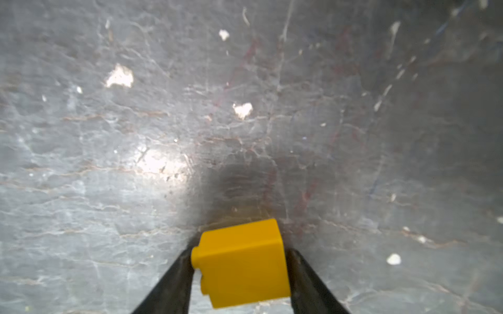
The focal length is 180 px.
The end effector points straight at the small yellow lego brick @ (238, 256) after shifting 2 millimetres to the left and 14 millimetres up.
